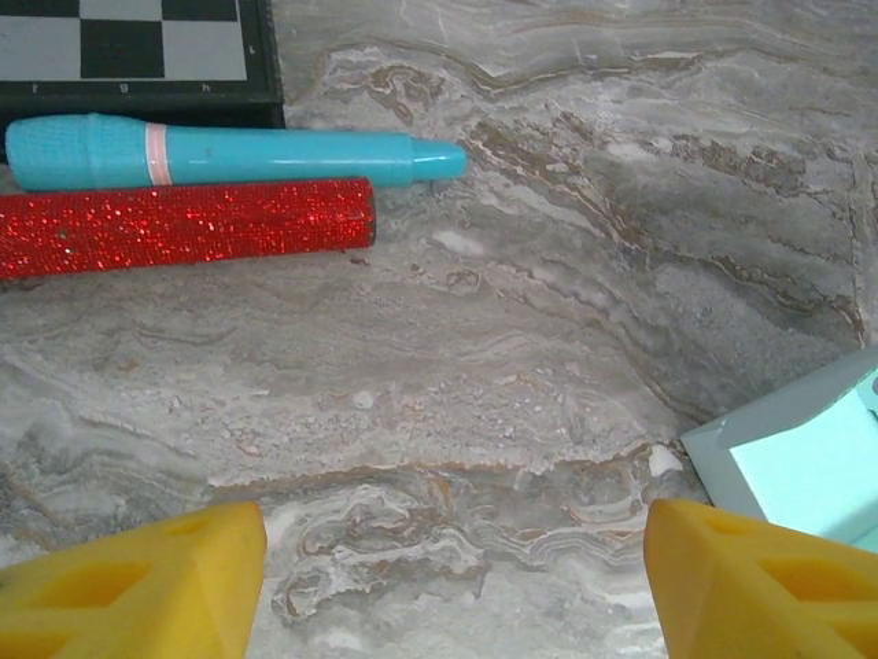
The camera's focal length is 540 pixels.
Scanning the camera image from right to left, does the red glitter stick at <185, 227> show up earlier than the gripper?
No.
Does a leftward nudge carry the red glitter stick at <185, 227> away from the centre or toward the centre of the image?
Away from the centre.
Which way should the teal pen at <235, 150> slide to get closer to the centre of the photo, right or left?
Right.
